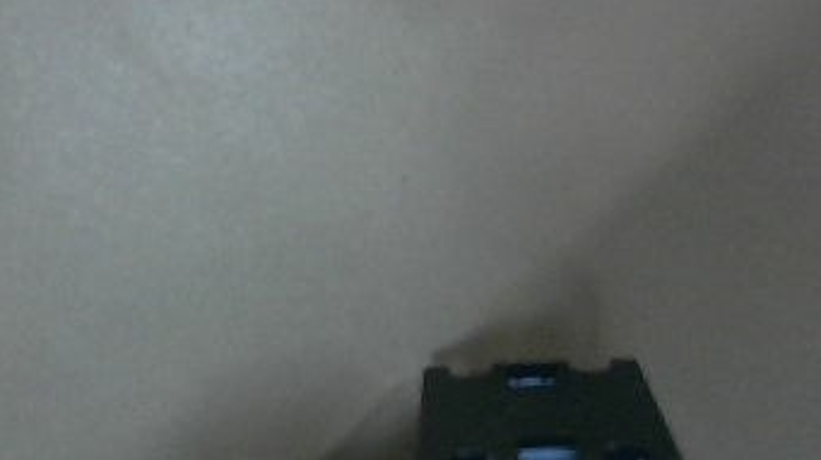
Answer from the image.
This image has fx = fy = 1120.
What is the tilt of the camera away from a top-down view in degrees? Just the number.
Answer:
14
